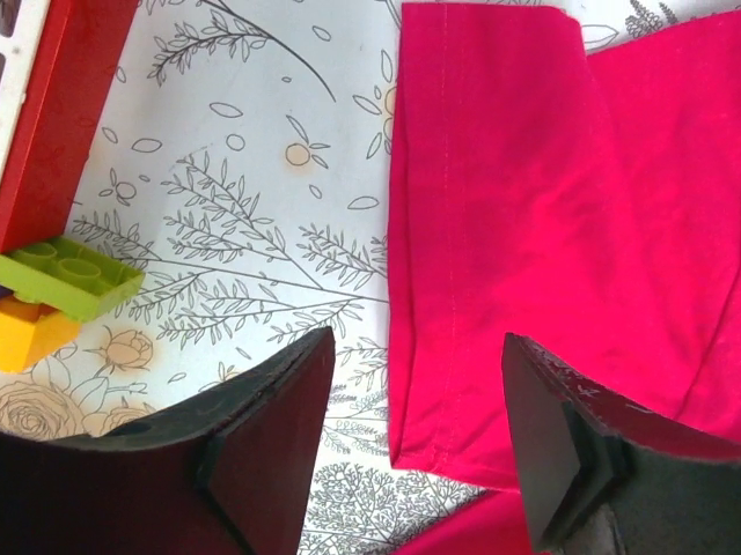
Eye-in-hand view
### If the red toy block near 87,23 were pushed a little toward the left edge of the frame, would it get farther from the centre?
yes

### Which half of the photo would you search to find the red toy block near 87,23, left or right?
left

